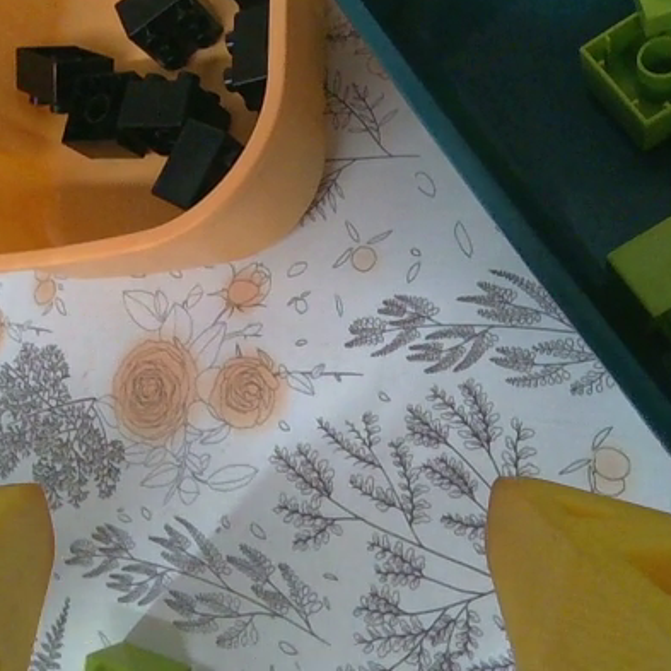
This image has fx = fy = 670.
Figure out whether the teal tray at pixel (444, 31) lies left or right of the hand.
The answer is right.

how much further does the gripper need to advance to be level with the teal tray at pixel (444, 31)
The teal tray at pixel (444, 31): 18.4 cm.

